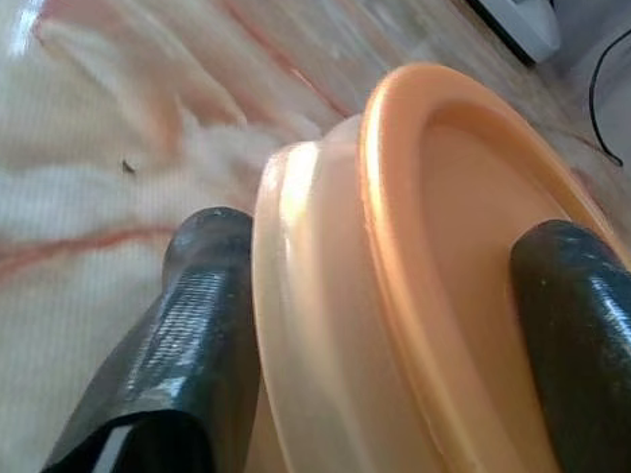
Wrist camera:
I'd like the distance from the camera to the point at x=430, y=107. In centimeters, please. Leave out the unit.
10.3
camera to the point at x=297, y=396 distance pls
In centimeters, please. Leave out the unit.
6.7
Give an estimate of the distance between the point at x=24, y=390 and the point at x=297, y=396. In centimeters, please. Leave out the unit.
5.2
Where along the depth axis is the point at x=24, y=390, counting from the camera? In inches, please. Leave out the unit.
3.7
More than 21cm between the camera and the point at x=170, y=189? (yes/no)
No
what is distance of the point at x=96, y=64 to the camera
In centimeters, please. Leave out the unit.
14.8
